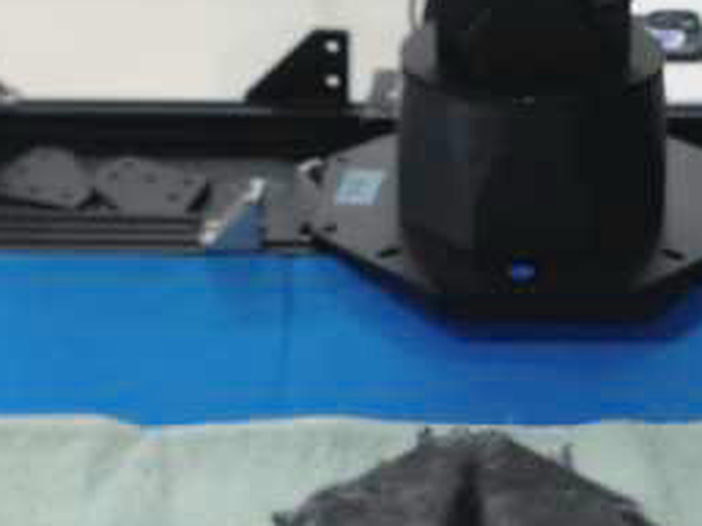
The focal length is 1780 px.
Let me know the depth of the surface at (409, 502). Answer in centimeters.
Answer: 13.0 cm.
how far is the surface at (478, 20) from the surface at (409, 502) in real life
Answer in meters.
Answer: 0.513 m.
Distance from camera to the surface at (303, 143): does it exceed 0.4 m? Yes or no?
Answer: Yes.
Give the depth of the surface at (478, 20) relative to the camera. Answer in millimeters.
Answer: 631 mm.
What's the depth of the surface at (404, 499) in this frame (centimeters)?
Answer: 13.1 cm.
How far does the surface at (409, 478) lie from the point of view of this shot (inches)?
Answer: 5.4 in.
